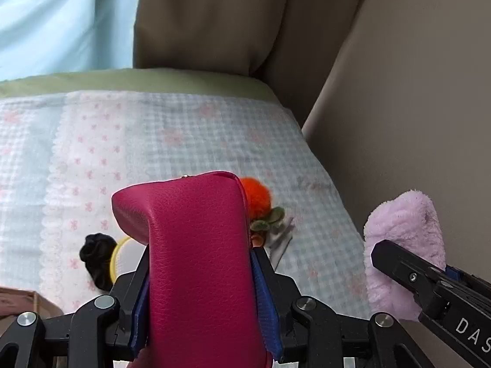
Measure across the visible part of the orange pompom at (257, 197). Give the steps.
Actual span ≈ 6.2 cm
Endpoints: (253, 177), (262, 217)
Span in the image = √((262 − 253)² + (217 − 177)²) = 41 px
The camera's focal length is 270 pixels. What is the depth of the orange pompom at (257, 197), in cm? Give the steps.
Depth = focal length × actual span / span in the image = 270 × 6.2 / 41 = 40.8 cm
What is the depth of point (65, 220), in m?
0.37
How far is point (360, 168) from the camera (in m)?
0.63
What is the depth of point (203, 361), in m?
0.08
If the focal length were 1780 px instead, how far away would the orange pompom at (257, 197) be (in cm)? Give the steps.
Depth = focal length × actual span / span in the image = 1780 × 6.2 / 41 = 269.2 cm
